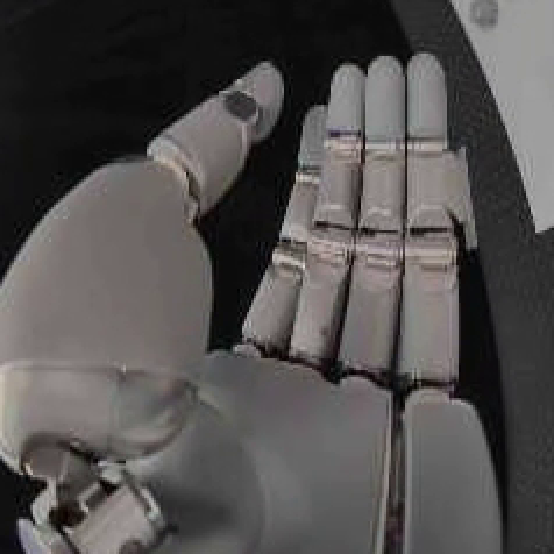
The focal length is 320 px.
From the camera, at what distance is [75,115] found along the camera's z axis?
74.1 centimetres

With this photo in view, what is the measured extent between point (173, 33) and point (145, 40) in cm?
9.3

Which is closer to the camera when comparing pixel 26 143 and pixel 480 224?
pixel 480 224

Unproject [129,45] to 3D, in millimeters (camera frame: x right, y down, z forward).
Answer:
(-453, -561, 788)

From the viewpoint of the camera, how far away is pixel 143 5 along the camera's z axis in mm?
819

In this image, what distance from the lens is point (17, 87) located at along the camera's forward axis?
0.774 metres

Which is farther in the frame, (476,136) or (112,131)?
(112,131)

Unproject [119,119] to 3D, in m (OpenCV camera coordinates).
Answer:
(-0.422, -0.327, 0.733)

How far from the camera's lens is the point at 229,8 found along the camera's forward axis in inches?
31.37

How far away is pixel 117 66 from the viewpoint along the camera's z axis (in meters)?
0.772

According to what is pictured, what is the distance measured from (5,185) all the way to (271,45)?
2.833 feet

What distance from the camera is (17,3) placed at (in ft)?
2.874

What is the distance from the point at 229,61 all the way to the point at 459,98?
0.662m

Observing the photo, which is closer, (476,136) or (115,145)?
(476,136)

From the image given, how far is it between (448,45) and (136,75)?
2.672 feet

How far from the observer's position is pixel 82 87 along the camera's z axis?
2.498 ft

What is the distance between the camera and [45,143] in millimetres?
726

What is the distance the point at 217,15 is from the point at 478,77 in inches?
32.31

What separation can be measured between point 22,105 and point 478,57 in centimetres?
119.5

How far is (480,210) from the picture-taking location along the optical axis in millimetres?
281

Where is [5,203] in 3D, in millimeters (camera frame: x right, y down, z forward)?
(-776, -125, 689)
